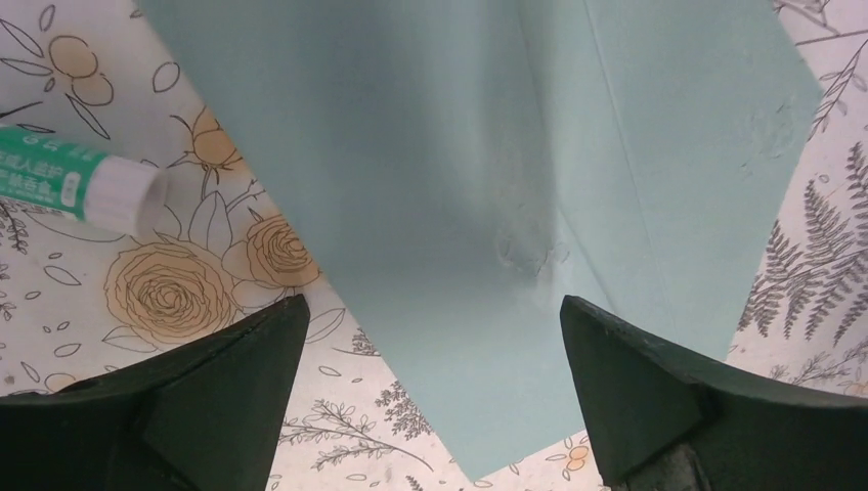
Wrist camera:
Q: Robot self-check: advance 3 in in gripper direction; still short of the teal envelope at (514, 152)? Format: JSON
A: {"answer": false}
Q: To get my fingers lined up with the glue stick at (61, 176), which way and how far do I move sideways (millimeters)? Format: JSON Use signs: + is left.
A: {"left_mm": 90}
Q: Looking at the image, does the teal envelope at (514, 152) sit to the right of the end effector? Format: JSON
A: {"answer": true}
